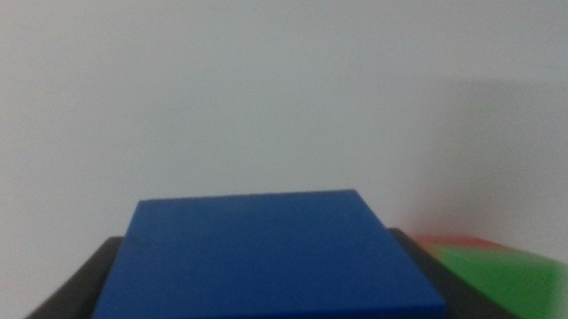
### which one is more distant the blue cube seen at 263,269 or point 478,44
point 478,44

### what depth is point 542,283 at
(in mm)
about 277 millimetres

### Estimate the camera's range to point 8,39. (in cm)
about 31.2 centimetres

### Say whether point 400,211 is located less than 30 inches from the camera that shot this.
yes

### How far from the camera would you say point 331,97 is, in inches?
about 13.2 inches

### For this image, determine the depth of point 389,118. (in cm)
about 33.8 centimetres

